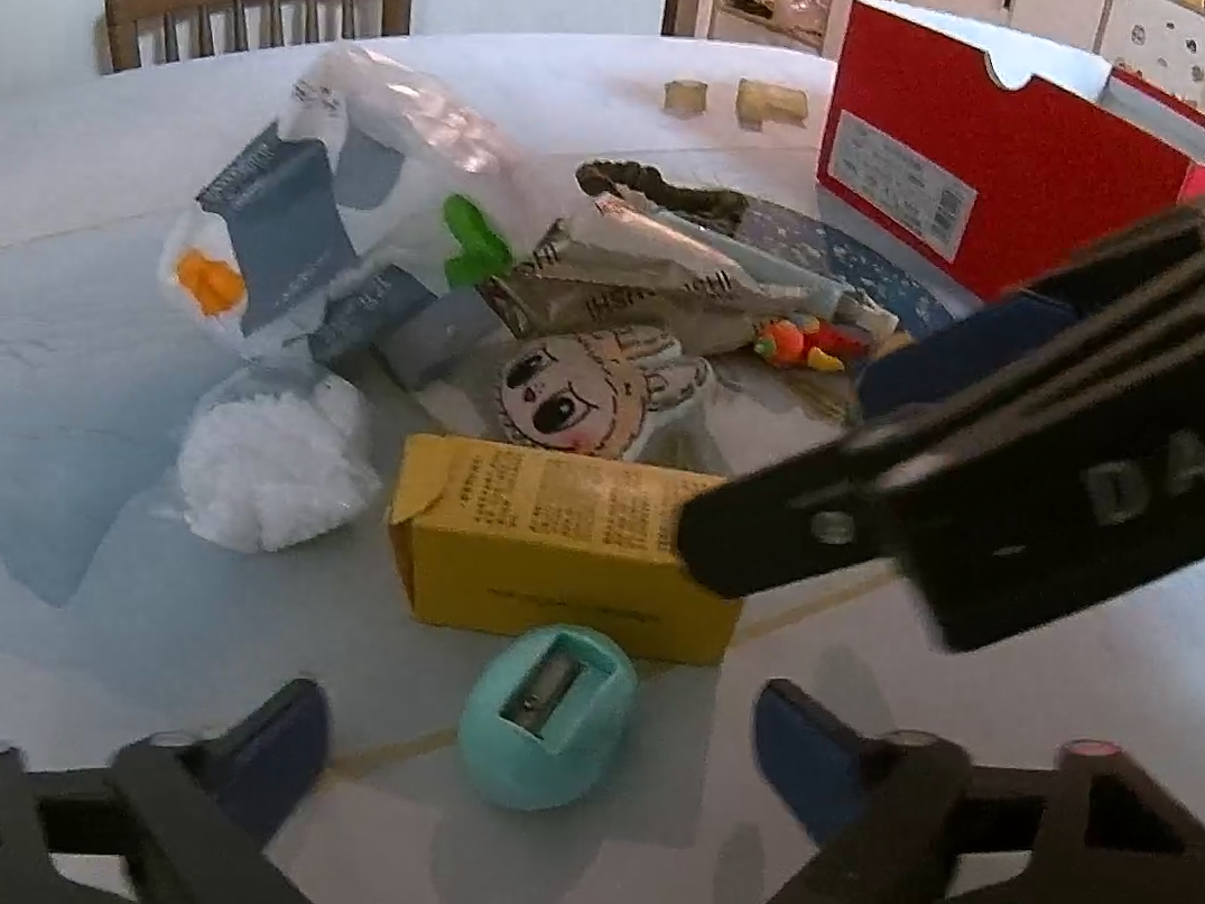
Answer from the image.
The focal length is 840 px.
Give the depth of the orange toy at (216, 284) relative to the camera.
234 millimeters
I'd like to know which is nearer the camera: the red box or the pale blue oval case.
the pale blue oval case
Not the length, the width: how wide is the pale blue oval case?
30 millimeters
